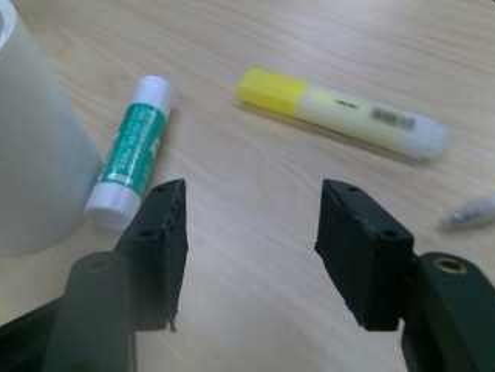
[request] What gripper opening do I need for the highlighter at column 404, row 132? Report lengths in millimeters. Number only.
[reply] 23
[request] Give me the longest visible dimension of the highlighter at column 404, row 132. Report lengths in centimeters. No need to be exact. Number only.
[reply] 12
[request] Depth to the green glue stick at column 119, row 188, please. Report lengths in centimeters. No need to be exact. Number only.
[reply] 17
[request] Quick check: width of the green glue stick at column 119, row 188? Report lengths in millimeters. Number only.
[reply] 23
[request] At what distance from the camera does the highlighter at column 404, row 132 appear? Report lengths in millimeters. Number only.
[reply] 181
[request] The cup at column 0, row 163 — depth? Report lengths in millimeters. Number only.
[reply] 131
